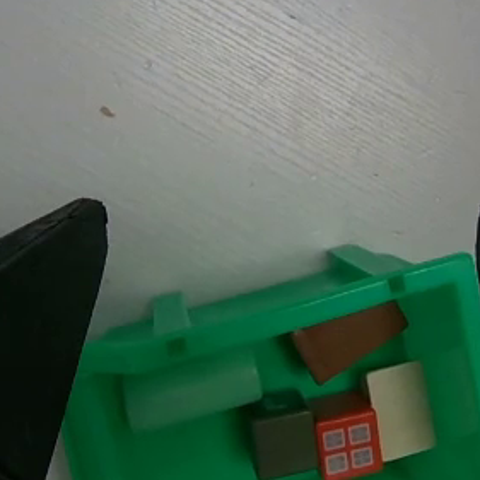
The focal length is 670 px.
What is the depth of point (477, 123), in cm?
36.3
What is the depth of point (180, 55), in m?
0.323
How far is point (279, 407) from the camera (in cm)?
31.3
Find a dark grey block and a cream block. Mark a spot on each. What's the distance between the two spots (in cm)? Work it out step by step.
Dark grey block: pixel (282, 444), depth ~ 30.5 cm
Cream block: pixel (397, 410), depth ~ 32.5 cm
Difference in the image plane ~ 5.5 cm
Depth difference = 32.5 - 30.5 = 2.0 cm
Straight-line distance = sqrt(difference in the image plane**2 + depth difference**2) = sqrt(5.5**2 + 2.0**2) = 5.9 cm
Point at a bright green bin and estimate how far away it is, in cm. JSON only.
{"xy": [292, 311], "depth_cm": 26.0}
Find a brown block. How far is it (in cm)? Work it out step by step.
Position in the image: (351, 342)
Edge pixels: (303, 360), (399, 312)
Size in pixels = sqrt((399 - 303)**2 + (360 - 312)**2) = 107 px
Real size ~ 5.1 cm
Distance from the camera = focal length * real size / size in pixels = 670 * 5.1 / 107 = 31.9 cm
